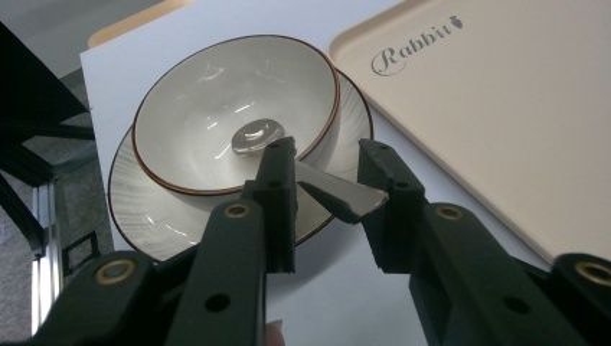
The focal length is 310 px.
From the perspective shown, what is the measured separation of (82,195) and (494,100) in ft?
4.462

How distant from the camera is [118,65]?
0.350 m

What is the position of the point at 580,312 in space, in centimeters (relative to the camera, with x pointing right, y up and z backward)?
(4.9, -2.5, -5.6)

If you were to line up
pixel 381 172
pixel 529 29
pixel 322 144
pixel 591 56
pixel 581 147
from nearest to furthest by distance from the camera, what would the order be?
pixel 381 172 → pixel 322 144 → pixel 581 147 → pixel 591 56 → pixel 529 29

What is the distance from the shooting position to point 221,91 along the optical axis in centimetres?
20.9

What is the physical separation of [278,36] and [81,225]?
1.210 m

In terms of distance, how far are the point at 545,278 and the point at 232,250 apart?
6.5cm

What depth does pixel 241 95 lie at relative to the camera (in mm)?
212

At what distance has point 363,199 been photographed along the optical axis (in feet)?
0.276

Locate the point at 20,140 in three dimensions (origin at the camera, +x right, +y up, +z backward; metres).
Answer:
(-1.015, 0.114, -1.110)

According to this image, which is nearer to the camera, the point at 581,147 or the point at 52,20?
the point at 581,147

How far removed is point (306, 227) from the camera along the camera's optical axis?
0.170m

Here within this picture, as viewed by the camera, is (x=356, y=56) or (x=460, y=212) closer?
(x=460, y=212)

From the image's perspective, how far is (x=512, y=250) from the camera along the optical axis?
168 millimetres

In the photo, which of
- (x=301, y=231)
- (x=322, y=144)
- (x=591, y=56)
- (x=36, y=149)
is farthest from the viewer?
(x=36, y=149)

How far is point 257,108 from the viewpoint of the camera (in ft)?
0.706

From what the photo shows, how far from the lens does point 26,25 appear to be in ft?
4.338

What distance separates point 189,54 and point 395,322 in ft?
1.057

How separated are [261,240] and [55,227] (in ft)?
4.384

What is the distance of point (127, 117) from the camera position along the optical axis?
0.297 m

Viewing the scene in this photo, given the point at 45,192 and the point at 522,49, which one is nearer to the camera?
the point at 522,49

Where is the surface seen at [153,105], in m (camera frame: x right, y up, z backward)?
(-0.089, 0.039, -0.183)

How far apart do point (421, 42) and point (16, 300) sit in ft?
4.306
